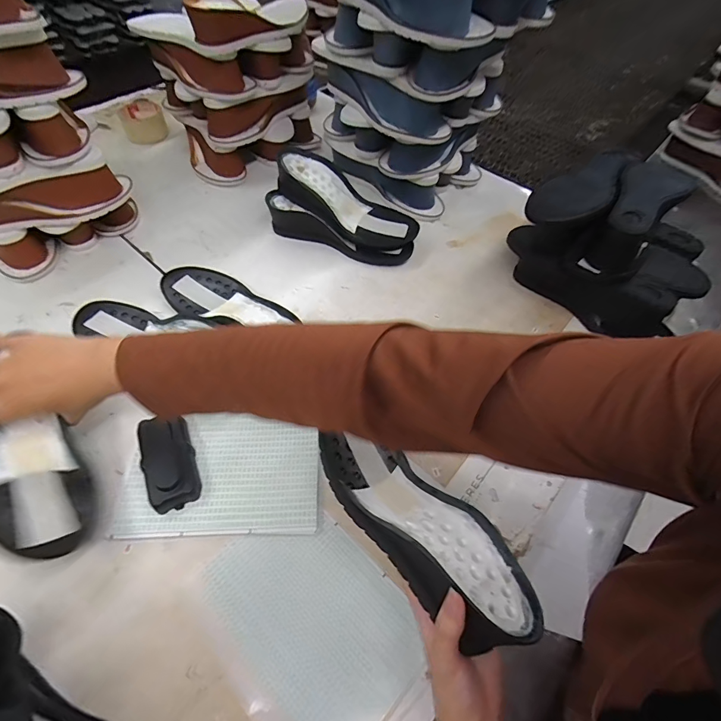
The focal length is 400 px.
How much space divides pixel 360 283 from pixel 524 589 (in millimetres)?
460

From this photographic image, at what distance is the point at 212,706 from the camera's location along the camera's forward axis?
327 millimetres

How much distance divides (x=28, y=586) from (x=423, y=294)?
57.6 centimetres

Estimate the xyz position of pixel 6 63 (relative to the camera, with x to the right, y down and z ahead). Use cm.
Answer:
(-42.3, -35.5, 47.3)

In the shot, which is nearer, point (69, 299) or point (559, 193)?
point (559, 193)

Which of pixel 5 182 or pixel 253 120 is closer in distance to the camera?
pixel 5 182

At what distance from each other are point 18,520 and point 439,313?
54.0 centimetres

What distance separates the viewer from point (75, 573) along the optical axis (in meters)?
0.379

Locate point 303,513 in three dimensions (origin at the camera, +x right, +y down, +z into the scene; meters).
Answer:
(-0.060, 0.160, 0.414)

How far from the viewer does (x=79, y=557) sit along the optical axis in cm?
38.6

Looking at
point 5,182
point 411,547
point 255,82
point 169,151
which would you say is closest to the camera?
point 411,547

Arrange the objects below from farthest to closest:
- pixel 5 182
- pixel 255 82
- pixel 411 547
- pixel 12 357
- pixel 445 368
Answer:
1. pixel 255 82
2. pixel 5 182
3. pixel 12 357
4. pixel 411 547
5. pixel 445 368

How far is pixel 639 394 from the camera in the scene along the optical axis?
0.663ft

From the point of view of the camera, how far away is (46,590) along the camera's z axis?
0.369 metres

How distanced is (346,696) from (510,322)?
50.0 centimetres

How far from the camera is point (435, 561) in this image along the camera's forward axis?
0.302m

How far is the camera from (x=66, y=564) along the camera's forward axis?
1.252ft

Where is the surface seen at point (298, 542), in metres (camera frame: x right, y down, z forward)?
(-0.063, 0.185, 0.403)

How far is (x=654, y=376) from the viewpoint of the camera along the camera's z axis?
0.201 metres

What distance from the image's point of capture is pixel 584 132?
99.7 centimetres

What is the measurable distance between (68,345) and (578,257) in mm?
639

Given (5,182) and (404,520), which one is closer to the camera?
(404,520)

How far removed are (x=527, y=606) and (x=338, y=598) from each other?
17.3cm
